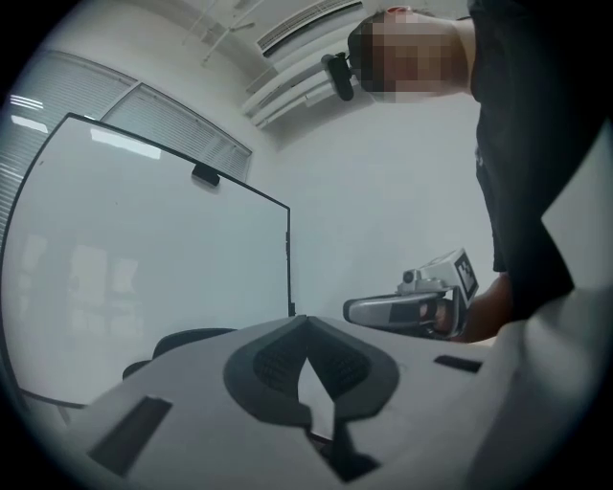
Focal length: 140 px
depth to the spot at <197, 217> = 47.2 centimeters
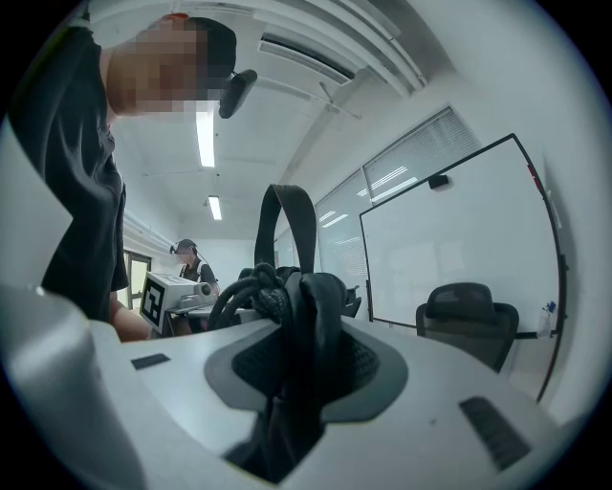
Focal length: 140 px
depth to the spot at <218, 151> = 220.2 centimeters
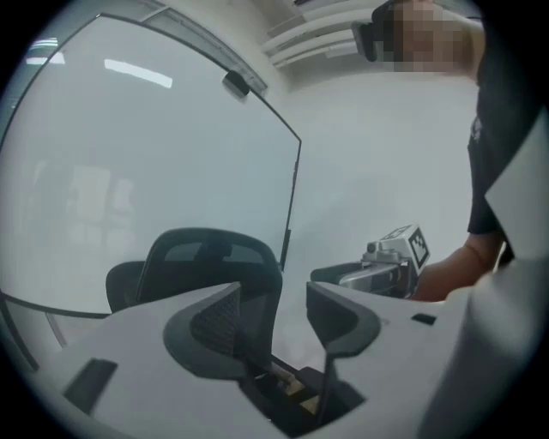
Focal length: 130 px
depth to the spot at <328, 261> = 76.2 centimeters
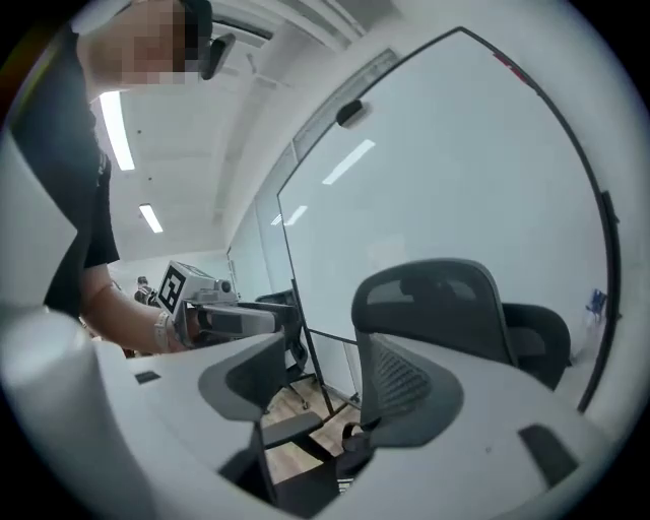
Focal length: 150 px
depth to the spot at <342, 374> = 119.0 centimeters
